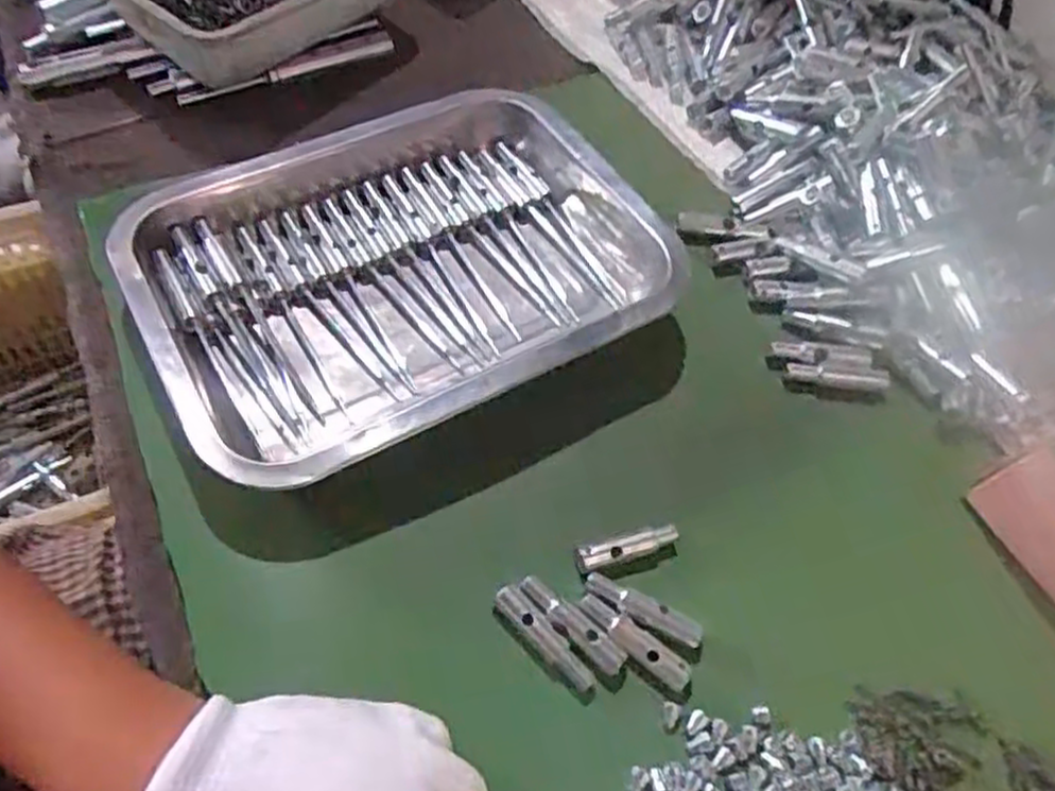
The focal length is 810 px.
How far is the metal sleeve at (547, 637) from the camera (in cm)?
33.5
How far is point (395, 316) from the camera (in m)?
0.40
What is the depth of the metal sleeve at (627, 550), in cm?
35.6
